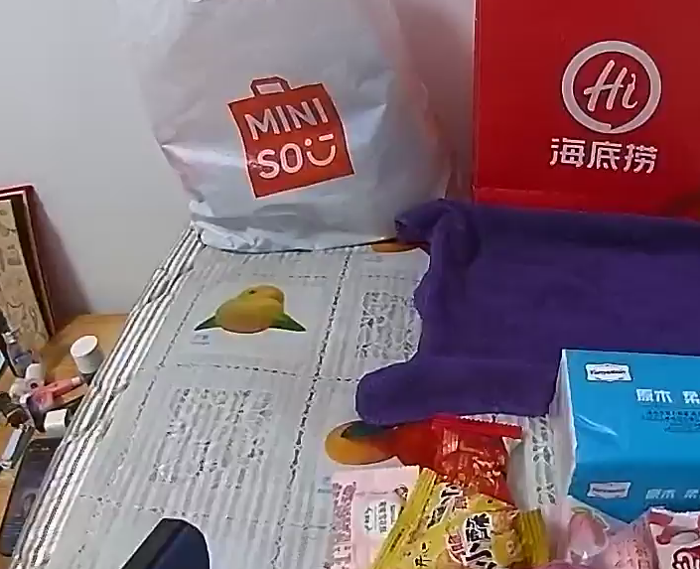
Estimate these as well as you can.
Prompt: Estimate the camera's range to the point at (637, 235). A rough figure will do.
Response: 20 inches

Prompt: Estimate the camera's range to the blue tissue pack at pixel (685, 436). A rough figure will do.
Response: 11 inches

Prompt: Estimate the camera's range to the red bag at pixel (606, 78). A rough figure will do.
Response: 18 inches

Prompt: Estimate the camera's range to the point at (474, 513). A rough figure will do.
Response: 10 inches

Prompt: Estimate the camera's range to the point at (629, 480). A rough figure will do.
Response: 11 inches

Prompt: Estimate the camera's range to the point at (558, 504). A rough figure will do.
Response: 12 inches

